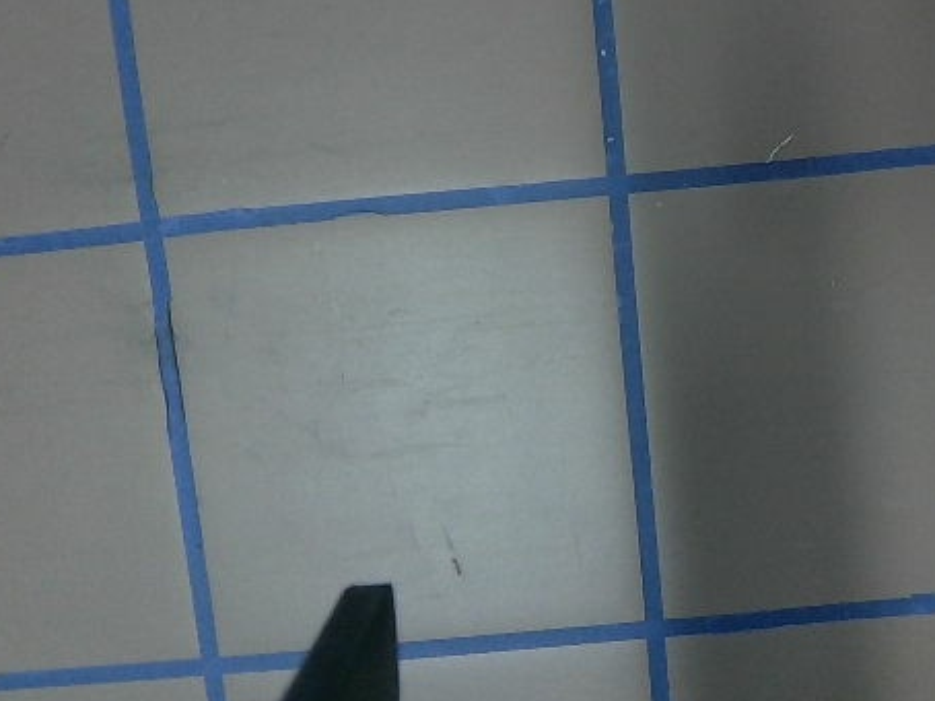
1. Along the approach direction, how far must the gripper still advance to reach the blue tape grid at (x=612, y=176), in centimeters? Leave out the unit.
33.7
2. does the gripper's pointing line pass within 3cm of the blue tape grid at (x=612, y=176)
No.
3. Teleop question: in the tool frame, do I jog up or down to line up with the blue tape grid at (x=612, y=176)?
up
